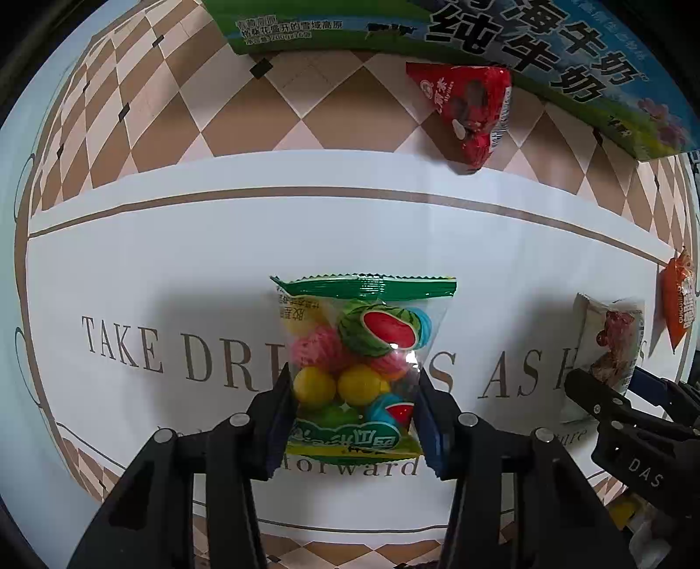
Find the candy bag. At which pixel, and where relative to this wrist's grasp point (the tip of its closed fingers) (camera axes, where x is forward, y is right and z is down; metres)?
(361, 358), offset (-0.037, 0.003, -0.013)

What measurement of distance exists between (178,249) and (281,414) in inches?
4.35

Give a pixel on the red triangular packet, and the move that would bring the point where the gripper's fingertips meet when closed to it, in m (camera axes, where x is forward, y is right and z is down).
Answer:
[470,114], offset (-0.033, 0.057, -0.123)

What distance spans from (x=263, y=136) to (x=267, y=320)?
0.100 m

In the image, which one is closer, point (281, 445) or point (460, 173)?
point (281, 445)

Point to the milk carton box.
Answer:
(547,56)

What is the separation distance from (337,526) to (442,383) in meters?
0.143

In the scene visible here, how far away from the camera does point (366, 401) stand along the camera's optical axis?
0.306ft

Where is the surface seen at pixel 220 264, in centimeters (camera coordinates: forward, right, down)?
(13.0, -7.0, -1.8)

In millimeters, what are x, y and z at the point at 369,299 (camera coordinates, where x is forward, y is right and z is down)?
(91, 6, 1)

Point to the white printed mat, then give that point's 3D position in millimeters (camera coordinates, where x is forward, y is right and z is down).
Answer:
(175, 262), at (130, -101, -20)

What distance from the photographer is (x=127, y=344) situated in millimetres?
136

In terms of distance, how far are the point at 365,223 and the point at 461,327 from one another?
72 mm

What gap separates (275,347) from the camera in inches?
5.32

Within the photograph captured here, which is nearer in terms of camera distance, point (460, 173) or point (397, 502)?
point (460, 173)

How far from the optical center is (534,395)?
13.7 centimetres

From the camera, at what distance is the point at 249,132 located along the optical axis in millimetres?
122

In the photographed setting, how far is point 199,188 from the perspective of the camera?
12.5cm

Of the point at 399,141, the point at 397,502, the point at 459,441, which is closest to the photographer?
the point at 459,441

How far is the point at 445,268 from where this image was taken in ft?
0.422

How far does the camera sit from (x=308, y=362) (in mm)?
95
